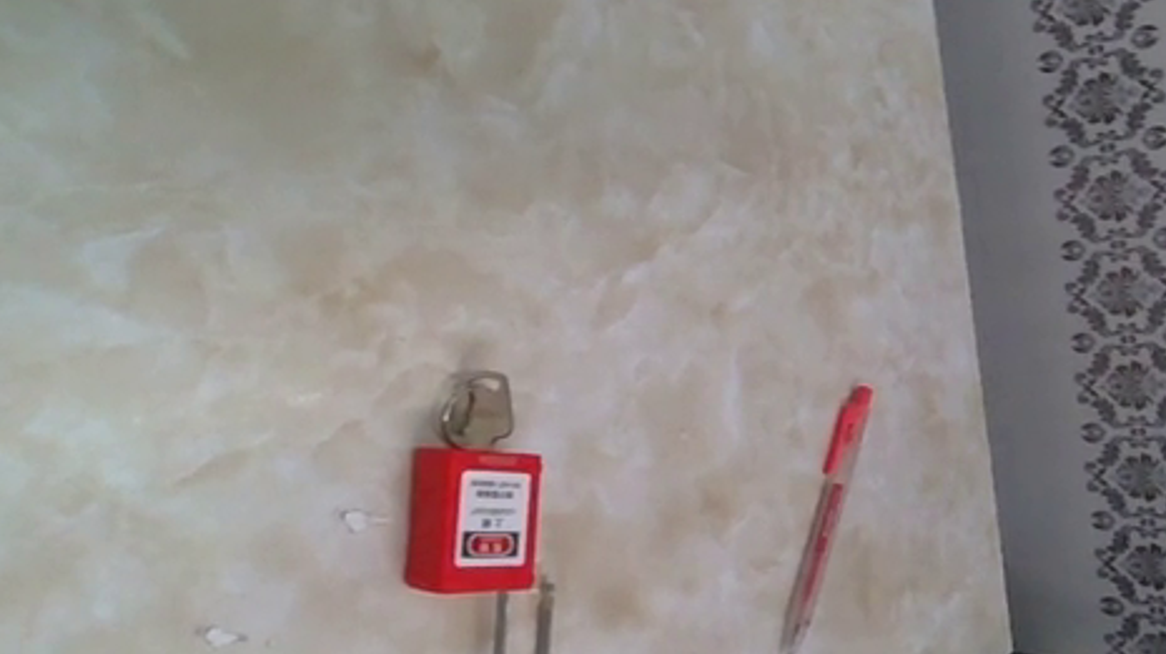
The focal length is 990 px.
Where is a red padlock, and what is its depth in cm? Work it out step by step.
Position in the image: (475, 494)
Edges: (469, 591), (480, 374)
Apparent size = sqrt((480 - 469)**2 + (591 - 374)**2) = 217 px
Real size ~ 7.3 cm
Depth = focal length * real size / apparent size = 990 * 7.3 / 217 = 33.3 cm
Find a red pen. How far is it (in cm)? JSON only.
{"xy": [853, 414], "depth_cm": 50.6}
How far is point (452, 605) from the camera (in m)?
0.328
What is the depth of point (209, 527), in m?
0.271
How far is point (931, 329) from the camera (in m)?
0.577
